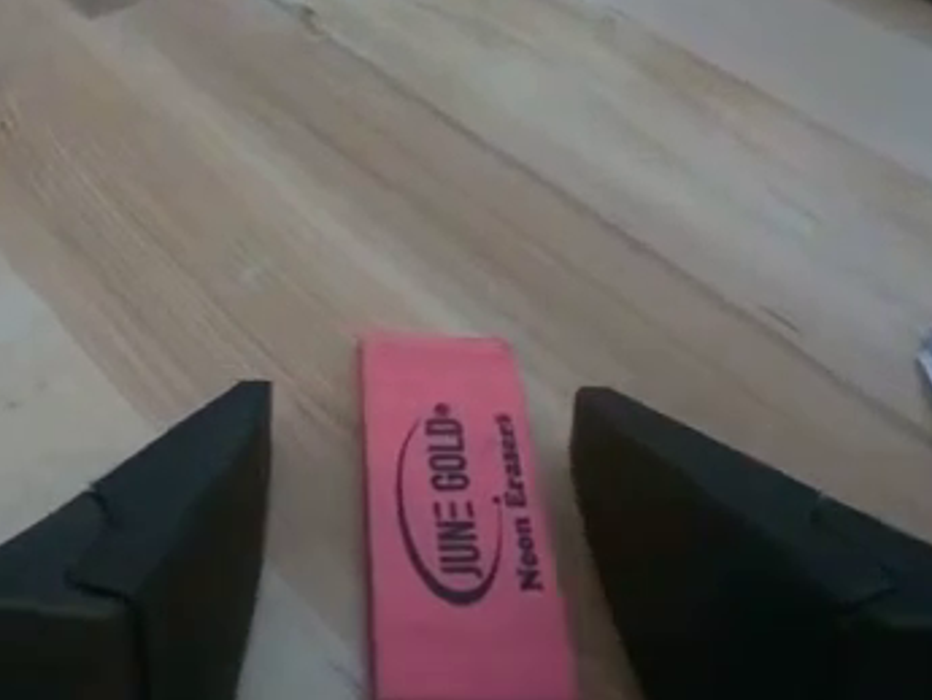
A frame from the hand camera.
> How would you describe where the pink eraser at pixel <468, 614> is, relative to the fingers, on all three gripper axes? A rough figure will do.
right by 0.00 m, then down by 0.00 m, then back by 0.03 m
